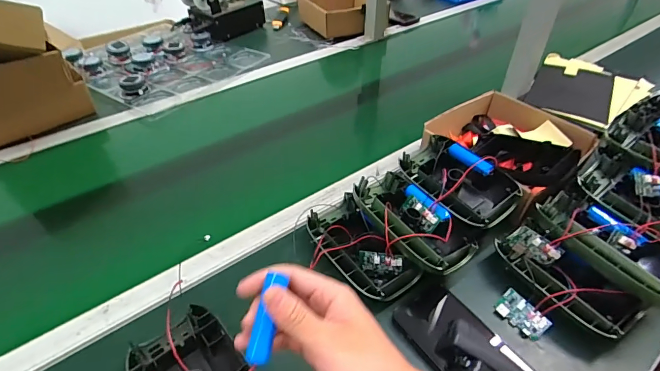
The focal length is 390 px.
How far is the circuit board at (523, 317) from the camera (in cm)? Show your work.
Edge pixels: (500, 297), (543, 334)
Physical size ≈ 6.5 cm
Apparent size = √((543 − 500)² + (334 − 297)²) = 57 px
Depth = focal length × physical size / apparent size = 390 × 6.5 / 57 = 44.5 cm
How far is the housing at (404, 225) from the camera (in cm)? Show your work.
Edge pixels: (358, 181), (468, 262)
Physical size ≈ 17.3 cm
Apparent size = √((468 − 358)² + (262 − 181)²) = 137 px
Depth = focal length × physical size / apparent size = 390 × 17.3 / 137 = 49.2 cm
